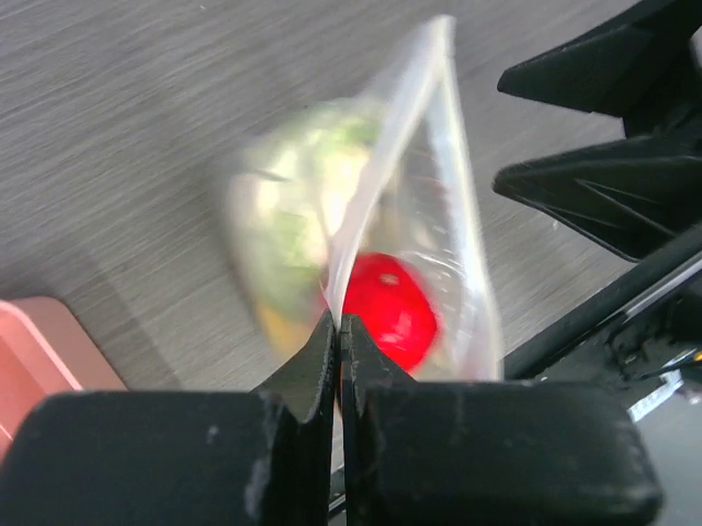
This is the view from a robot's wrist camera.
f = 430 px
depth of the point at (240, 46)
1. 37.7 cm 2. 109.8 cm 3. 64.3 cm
1
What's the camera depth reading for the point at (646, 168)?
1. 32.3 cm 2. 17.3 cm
2
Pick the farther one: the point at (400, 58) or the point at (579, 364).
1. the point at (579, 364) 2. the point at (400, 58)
1
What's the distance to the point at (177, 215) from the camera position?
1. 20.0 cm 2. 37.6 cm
2
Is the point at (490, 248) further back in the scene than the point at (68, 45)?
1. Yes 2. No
1
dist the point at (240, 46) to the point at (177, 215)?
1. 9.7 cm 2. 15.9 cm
2
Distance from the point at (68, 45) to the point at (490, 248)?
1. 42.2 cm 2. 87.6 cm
1
